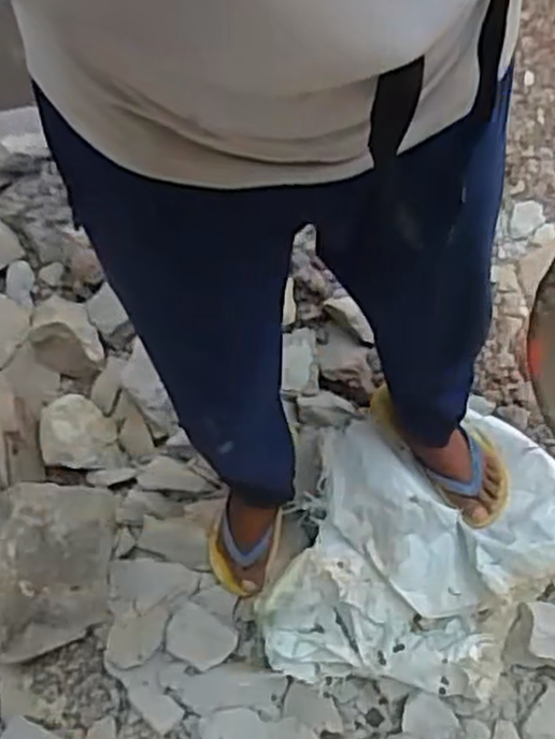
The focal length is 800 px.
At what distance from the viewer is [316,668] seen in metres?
1.207

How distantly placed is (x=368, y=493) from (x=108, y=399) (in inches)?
21.14

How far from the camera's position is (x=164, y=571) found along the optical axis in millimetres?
1313

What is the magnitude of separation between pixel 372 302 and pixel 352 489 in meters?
0.400

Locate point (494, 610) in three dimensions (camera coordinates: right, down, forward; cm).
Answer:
(33.7, 37.6, 117.2)

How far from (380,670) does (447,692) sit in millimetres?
111

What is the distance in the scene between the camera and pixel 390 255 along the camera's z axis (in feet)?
2.446

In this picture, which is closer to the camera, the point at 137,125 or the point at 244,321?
the point at 137,125

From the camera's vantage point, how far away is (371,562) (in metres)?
1.211

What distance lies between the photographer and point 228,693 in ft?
4.012

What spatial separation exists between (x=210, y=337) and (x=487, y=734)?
816 millimetres

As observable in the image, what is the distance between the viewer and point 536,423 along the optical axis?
4.302 ft

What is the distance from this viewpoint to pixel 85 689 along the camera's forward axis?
1288 mm

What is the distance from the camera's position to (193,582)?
1304mm

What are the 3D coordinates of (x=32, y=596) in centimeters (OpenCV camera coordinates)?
(-37.8, 35.9, 124.9)

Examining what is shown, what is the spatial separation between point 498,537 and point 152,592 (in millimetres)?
570

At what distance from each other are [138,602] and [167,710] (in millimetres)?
182

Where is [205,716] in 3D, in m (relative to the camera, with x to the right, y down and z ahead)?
(-0.117, 0.548, 1.198)

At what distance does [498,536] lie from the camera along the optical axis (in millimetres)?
1200
